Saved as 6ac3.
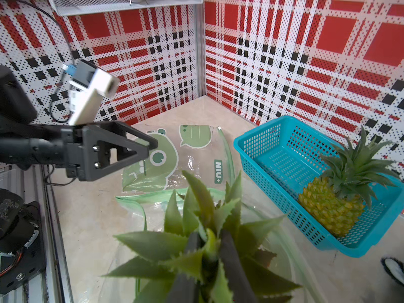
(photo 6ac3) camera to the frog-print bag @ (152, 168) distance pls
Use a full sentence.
The camera sees the frog-print bag @ (152, 168) at a depth of 0.467 m.
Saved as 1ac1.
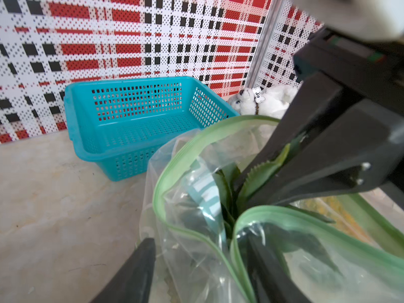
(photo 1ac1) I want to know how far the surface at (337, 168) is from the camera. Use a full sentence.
Seen from the camera, the surface at (337, 168) lies at a depth of 0.081 m.
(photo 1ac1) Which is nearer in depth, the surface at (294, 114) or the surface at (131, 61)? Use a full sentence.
Between the surface at (294, 114) and the surface at (131, 61), the one closer to the camera is the surface at (294, 114).
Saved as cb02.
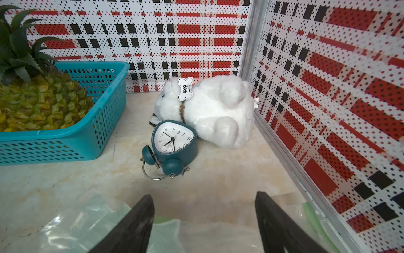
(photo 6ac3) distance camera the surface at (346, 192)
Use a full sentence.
The depth of the surface at (346, 192) is 0.298 m.
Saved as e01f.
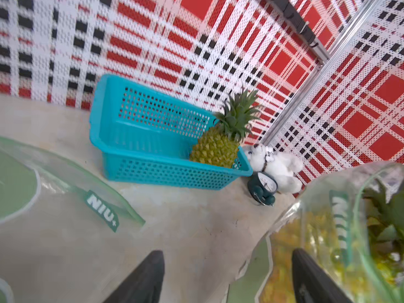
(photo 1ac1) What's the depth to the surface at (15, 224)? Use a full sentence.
The z-distance from the camera to the surface at (15, 224) is 0.268 m.
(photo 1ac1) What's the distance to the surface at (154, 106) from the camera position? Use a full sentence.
The z-distance from the camera to the surface at (154, 106) is 0.529 m.
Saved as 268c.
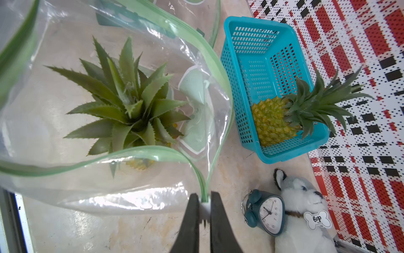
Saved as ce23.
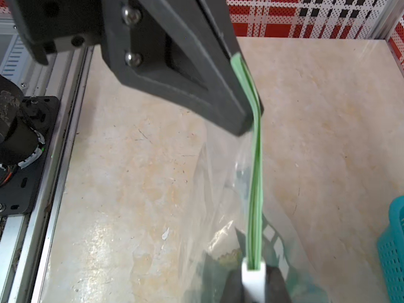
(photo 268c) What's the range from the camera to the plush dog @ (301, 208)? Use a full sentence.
The estimated depth of the plush dog @ (301, 208) from the camera is 0.350 m.
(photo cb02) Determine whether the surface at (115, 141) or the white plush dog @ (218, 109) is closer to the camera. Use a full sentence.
Of the white plush dog @ (218, 109) and the surface at (115, 141), the one nearer the lens is the white plush dog @ (218, 109).
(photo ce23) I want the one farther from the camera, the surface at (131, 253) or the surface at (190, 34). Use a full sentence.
Of the surface at (131, 253) and the surface at (190, 34), the one sitting further away is the surface at (131, 253).
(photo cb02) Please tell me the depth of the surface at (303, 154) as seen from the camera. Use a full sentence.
As far as I can tell, the surface at (303, 154) is 0.344 m from the camera.
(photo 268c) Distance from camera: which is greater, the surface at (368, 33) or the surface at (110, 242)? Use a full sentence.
Of the surface at (368, 33) and the surface at (110, 242), the one farther from the camera is the surface at (368, 33).
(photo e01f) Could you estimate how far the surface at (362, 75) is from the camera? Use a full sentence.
The camera sees the surface at (362, 75) at a depth of 0.609 m.
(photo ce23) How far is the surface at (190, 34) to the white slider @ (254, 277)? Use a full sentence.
The direct distance between the surface at (190, 34) and the white slider @ (254, 277) works out to 0.085 m.
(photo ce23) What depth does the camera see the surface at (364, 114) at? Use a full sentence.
The surface at (364, 114) has a depth from the camera of 0.481 m.
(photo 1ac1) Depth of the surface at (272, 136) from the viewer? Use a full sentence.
The surface at (272, 136) has a depth from the camera of 0.103 m.
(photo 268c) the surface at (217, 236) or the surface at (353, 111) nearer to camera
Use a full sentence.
Measured from the camera, the closer of the surface at (217, 236) and the surface at (353, 111) is the surface at (217, 236).
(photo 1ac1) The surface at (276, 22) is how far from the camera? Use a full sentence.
The surface at (276, 22) appears at a camera distance of 0.683 m.
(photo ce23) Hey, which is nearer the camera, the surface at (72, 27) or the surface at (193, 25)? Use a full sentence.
Comparing how far the surface at (72, 27) and the surface at (193, 25) are from the camera, the nearer is the surface at (193, 25).
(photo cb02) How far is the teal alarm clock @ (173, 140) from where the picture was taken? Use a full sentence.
The teal alarm clock @ (173, 140) has a depth from the camera of 0.271 m.
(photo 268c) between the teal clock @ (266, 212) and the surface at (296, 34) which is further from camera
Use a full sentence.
Out of the teal clock @ (266, 212) and the surface at (296, 34), the one further from the camera is the surface at (296, 34).
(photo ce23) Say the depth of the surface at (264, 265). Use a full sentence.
Along the camera's viewing axis, the surface at (264, 265) is 0.083 m out.
